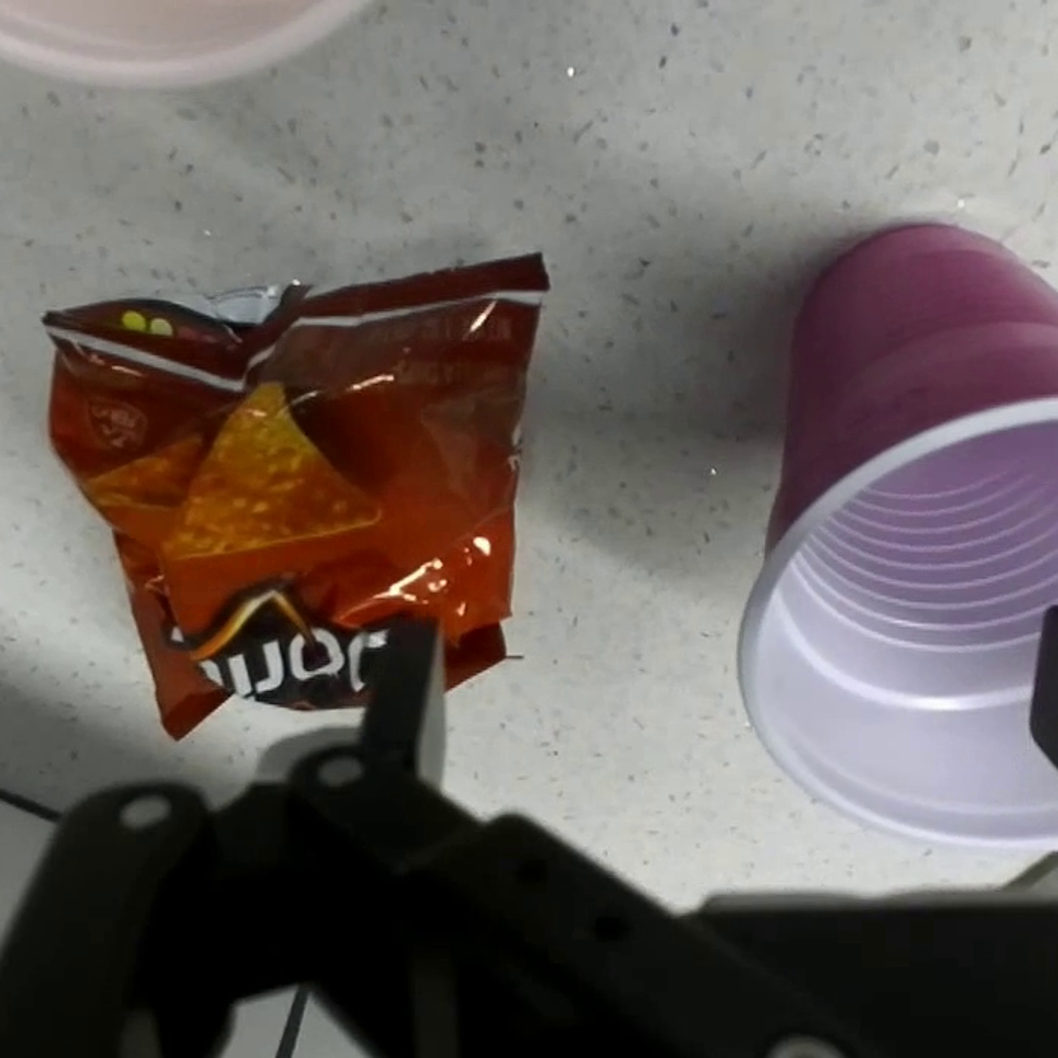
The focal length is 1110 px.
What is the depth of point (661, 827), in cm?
37.2
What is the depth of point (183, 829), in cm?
10.5
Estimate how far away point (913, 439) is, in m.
0.157
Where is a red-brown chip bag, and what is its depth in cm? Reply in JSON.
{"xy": [284, 420], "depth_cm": 23.4}
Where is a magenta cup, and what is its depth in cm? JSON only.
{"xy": [983, 380], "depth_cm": 16.6}
